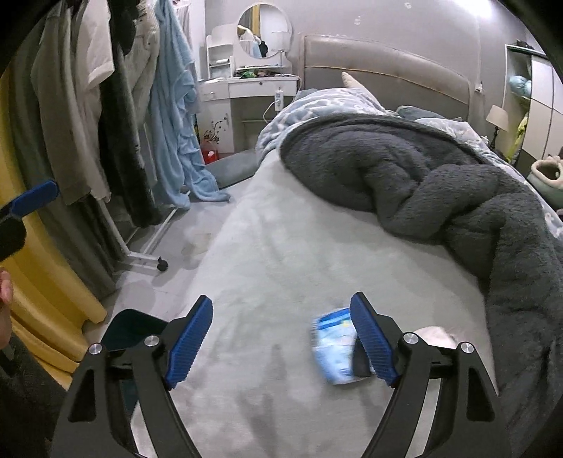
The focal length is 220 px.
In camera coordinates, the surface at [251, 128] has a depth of 166.0 centimeters.
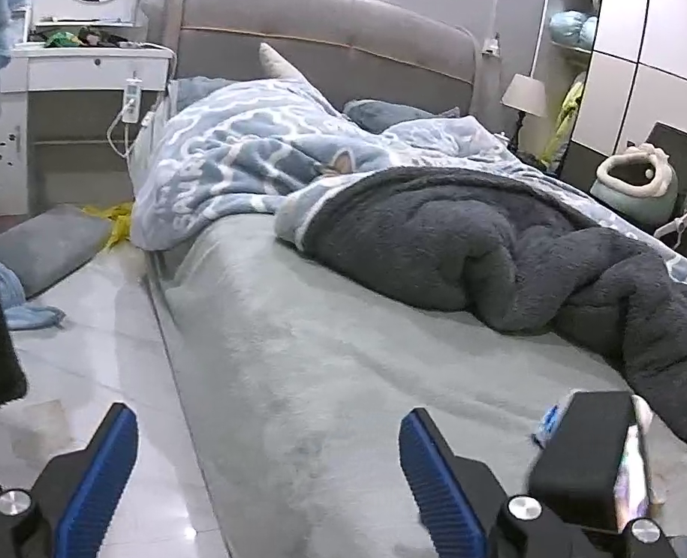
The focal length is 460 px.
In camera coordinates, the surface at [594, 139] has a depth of 226.0 centimeters.
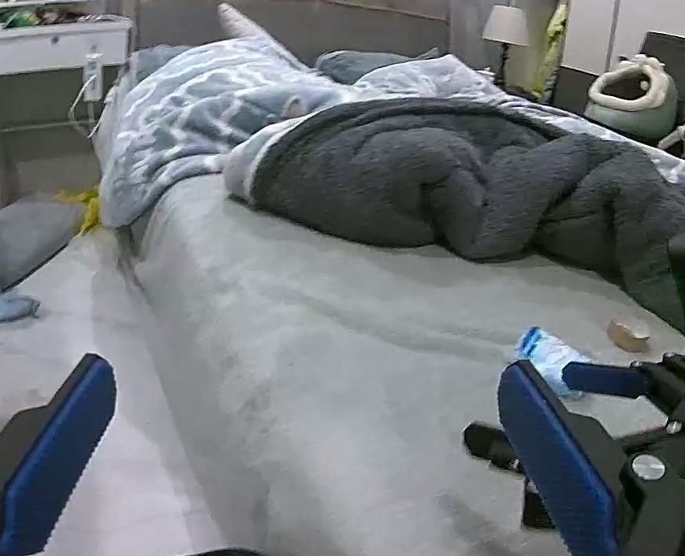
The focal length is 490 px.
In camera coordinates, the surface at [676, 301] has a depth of 47.2 centimeters.
